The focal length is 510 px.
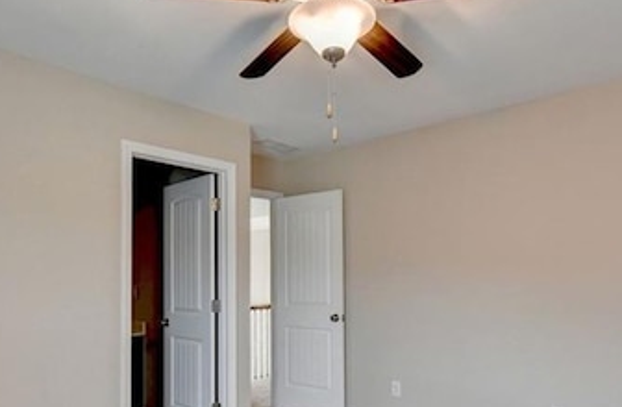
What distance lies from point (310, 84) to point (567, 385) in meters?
2.38

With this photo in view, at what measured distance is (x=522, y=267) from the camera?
331 centimetres

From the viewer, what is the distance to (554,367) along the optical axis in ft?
10.1

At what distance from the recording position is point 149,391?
4430mm

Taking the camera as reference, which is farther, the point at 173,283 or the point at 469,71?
the point at 173,283

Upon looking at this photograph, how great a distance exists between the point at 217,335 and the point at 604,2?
2763 mm

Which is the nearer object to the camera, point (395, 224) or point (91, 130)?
point (91, 130)

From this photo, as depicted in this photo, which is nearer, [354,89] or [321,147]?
[354,89]

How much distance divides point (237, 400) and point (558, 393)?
2060 millimetres

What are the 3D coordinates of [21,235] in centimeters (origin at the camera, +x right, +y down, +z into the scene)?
(-142, 17, 253)

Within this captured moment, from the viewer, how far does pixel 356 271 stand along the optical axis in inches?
166

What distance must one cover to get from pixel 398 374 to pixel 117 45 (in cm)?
290

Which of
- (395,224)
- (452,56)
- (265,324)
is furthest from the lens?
(265,324)

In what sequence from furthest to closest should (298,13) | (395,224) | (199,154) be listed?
1. (395,224)
2. (199,154)
3. (298,13)

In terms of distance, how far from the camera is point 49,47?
8.44 feet

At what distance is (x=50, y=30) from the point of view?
7.93 ft

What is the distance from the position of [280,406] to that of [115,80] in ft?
9.94

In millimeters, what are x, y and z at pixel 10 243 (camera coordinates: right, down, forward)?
(-1453, 203, 2488)

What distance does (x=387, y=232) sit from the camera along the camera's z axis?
4062 millimetres

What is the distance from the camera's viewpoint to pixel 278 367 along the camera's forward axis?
14.9 ft

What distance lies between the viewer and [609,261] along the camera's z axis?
296 cm

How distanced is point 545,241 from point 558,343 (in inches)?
25.2

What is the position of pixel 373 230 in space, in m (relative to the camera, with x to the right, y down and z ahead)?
(0.50, 0.23, 4.16)
